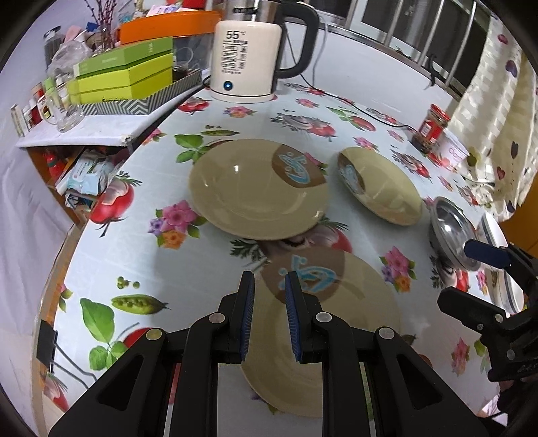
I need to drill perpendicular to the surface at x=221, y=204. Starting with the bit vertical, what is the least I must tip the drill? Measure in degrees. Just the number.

17

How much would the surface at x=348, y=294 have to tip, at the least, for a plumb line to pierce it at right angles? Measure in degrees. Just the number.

10

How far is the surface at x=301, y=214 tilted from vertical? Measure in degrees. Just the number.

70

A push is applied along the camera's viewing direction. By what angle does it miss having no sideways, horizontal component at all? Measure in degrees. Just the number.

37

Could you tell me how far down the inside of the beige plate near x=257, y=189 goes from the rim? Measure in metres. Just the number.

0.012

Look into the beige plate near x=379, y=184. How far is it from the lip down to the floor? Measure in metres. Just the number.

0.013

